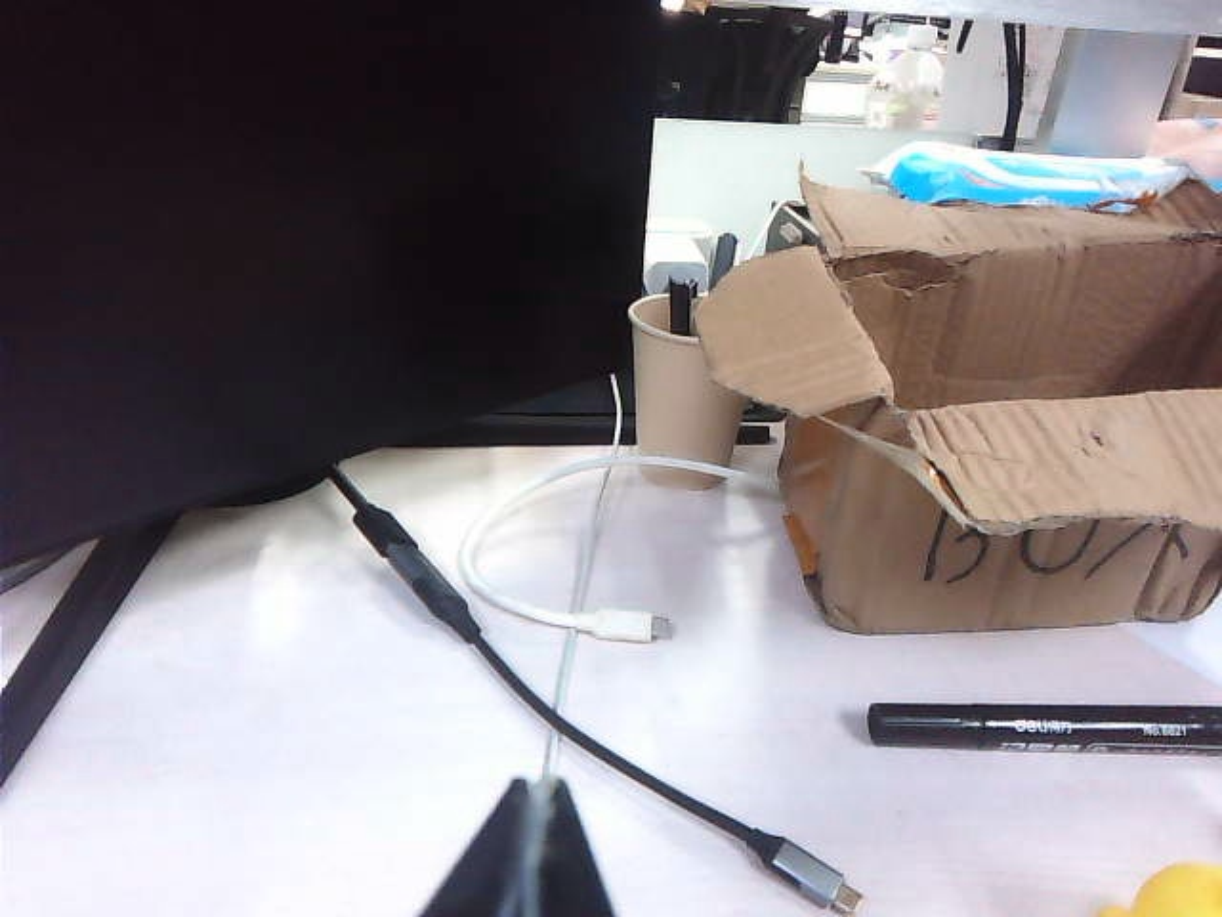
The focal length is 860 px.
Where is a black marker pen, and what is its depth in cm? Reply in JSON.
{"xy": [999, 726], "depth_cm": 31.9}
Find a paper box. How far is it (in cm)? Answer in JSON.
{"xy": [995, 381], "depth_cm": 41.6}
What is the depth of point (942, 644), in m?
0.377
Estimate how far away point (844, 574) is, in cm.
36.2
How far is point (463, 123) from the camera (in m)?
0.355
